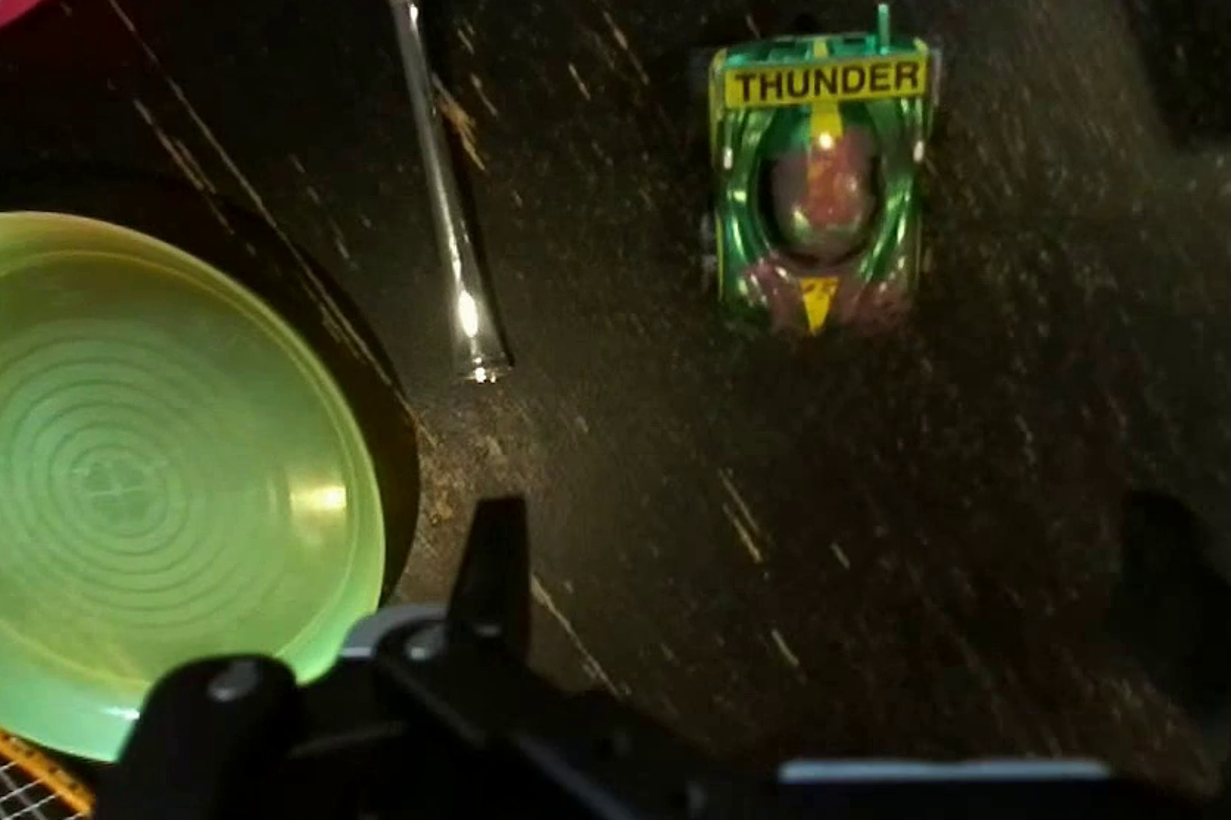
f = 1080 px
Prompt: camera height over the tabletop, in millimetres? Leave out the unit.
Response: 307

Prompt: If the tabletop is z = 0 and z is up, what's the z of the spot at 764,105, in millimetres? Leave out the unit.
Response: 39

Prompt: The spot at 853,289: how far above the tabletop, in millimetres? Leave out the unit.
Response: 32

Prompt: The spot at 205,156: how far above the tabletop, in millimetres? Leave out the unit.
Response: 0

